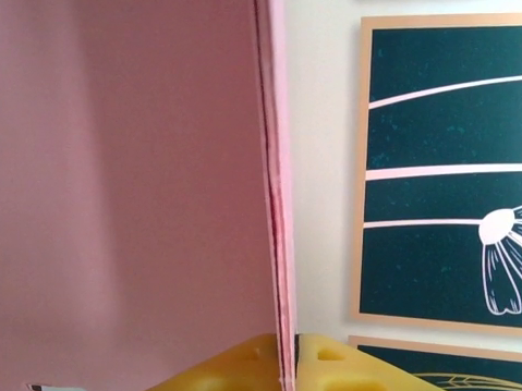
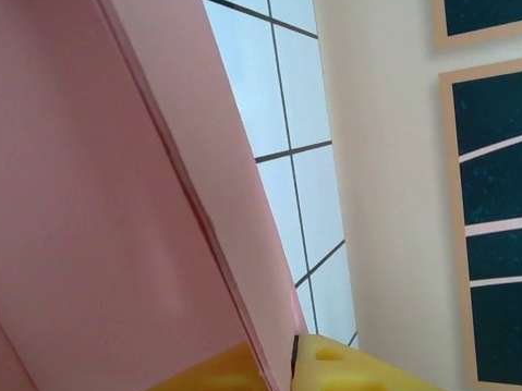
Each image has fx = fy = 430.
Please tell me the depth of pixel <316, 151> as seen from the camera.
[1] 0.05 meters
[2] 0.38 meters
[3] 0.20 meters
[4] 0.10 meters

2

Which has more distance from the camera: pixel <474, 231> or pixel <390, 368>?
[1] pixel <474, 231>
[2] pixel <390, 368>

1

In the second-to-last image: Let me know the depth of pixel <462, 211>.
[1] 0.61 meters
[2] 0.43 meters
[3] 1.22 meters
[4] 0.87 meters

2

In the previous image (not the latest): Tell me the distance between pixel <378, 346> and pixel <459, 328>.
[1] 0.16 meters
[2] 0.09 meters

2

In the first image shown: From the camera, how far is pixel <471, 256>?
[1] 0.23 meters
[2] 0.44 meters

2

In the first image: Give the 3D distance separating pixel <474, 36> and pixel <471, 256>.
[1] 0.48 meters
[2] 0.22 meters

2

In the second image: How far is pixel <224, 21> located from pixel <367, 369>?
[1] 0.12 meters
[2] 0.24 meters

2

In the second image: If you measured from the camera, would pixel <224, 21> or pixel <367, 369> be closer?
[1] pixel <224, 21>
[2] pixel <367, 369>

2

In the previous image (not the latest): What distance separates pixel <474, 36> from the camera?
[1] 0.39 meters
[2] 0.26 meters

1

